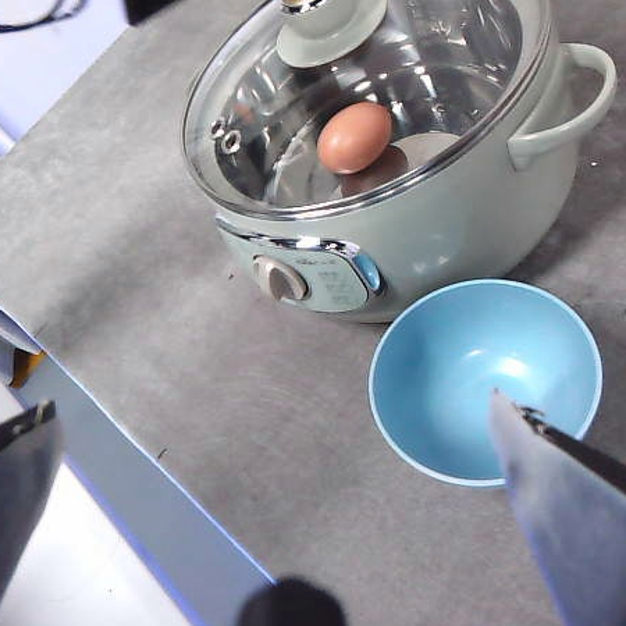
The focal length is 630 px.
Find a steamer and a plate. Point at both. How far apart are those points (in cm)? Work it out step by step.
Steamer: at (411, 231), depth ≈ 34.4 cm
Plate: at (483, 377), depth ≈ 38.1 cm
Gap in the image plane ≈ 9.9 cm
Depth gap = 38.1 − 34.4 = 3.7 cm
Straight-line distance = √(gap in the image plane² + depth gap²) = √(9.9² + 3.7²) = 10.6 cm
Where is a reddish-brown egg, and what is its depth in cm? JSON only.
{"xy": [355, 135], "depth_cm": 43.7}
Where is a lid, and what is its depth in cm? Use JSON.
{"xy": [383, 78], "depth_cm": 47.9}
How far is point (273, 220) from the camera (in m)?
0.36
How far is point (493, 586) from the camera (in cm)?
33.0
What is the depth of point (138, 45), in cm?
84.7
